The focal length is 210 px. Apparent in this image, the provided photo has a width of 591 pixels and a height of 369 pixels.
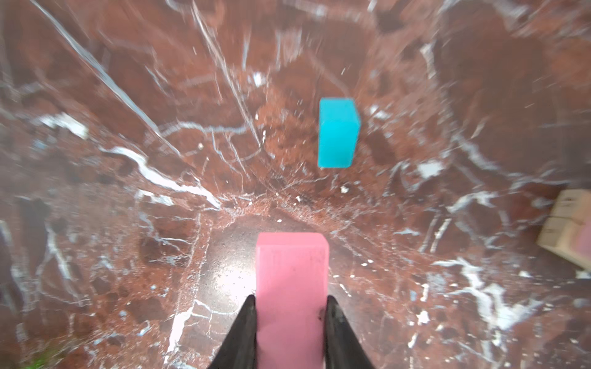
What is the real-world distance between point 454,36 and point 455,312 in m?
0.23

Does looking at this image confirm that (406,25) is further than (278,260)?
Yes

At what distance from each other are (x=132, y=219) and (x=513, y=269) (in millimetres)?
350

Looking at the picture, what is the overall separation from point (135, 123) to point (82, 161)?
62 mm

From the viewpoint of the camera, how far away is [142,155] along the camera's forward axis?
0.649 feet

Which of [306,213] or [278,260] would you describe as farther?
[306,213]

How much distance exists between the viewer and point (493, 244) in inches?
7.27

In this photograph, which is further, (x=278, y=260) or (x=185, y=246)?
(x=185, y=246)

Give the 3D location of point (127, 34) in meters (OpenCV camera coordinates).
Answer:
(-0.153, -0.136, 0.199)

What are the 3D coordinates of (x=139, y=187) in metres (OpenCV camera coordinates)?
(-0.140, 0.001, 0.198)

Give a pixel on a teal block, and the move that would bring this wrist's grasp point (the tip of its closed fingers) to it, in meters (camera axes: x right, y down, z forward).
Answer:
(337,132), offset (0.041, -0.090, 0.073)

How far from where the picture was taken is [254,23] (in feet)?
0.64

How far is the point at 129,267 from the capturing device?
198mm

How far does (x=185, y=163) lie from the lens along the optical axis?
0.20m

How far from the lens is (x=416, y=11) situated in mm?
189

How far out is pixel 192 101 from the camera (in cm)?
19.6

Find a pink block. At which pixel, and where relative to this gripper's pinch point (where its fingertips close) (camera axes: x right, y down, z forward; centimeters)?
(291, 280), offset (0.3, -1.6, -1.4)

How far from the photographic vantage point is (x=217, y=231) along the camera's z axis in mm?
194

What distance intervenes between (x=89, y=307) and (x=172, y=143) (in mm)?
168
